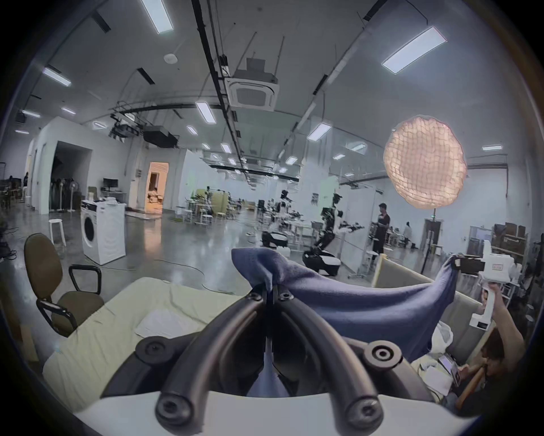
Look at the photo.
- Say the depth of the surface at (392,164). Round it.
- 1.2 metres
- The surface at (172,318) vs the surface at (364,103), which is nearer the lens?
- The surface at (172,318)
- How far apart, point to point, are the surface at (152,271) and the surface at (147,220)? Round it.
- 3.7 metres
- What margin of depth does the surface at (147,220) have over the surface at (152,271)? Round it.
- 2.6 metres
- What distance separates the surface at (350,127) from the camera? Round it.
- 5.7 metres
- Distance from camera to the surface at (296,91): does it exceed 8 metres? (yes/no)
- No
